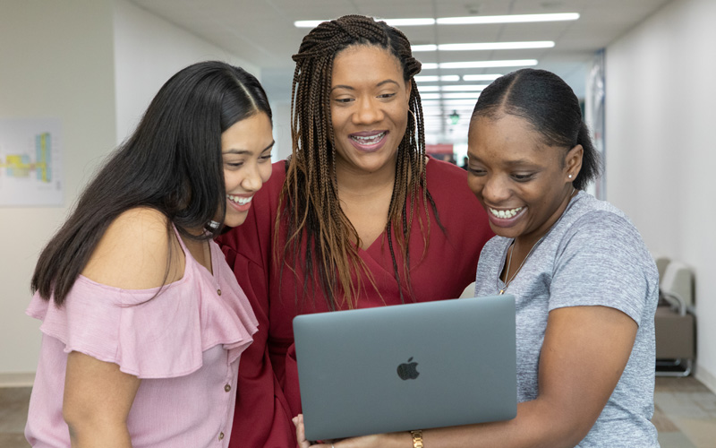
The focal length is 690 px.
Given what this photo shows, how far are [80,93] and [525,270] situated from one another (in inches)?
190

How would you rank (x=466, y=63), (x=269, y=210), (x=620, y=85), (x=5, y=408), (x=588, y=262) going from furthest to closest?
(x=466, y=63) > (x=620, y=85) > (x=5, y=408) > (x=269, y=210) > (x=588, y=262)

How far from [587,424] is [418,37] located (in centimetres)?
714

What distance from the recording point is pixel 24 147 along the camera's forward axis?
17.6ft

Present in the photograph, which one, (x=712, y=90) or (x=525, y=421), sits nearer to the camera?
(x=525, y=421)

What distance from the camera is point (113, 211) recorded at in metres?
1.22

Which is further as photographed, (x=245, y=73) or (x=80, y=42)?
(x=80, y=42)

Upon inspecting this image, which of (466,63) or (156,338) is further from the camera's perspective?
(466,63)

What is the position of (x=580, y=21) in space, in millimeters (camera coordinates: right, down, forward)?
(2320, -2105, 7242)

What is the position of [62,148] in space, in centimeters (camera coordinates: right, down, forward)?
(-227, -58, 534)

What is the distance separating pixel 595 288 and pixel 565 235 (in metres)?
0.16

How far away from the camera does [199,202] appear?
1.32 m

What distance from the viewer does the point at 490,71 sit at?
10789 millimetres

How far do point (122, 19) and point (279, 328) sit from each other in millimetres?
4528

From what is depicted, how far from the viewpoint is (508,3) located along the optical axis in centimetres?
622

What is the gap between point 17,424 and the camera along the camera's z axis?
4504mm

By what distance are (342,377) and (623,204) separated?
24.7ft

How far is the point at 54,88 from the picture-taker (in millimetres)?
5297

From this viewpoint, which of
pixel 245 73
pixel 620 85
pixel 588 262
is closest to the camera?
pixel 588 262

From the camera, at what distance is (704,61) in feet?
16.9

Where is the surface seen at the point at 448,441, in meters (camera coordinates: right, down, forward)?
(0.16, 0.38, 1.20)

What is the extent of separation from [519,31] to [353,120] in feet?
21.2

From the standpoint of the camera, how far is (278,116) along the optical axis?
46.6 feet
